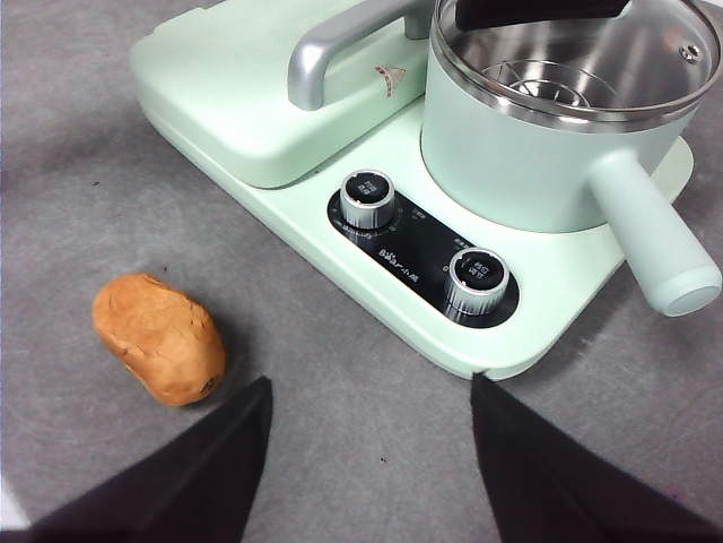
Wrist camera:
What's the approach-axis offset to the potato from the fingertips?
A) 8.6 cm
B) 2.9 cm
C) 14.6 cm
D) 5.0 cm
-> C)
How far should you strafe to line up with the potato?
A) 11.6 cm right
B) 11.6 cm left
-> B)
